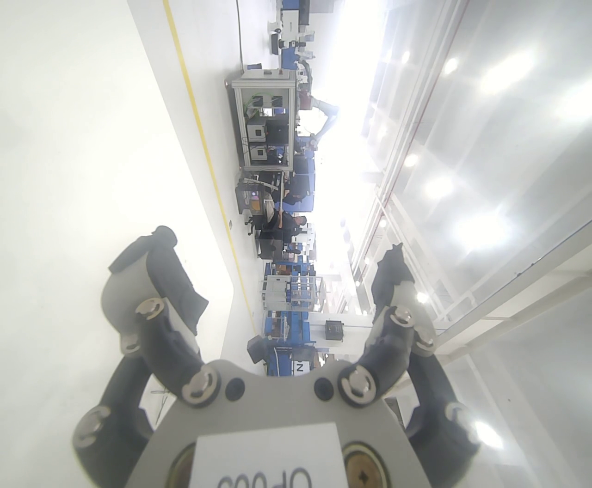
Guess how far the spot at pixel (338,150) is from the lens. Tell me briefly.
6420 millimeters.

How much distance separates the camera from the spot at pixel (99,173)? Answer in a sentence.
I'd estimate 280 millimeters.

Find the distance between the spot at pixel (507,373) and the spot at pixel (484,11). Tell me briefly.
About 6218 millimeters.

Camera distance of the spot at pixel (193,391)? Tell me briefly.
Somewhere near 71 millimeters.

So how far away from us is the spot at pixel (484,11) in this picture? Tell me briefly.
Close to 3474 millimeters.

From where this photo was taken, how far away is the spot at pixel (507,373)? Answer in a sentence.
I'd say 3620 millimeters.

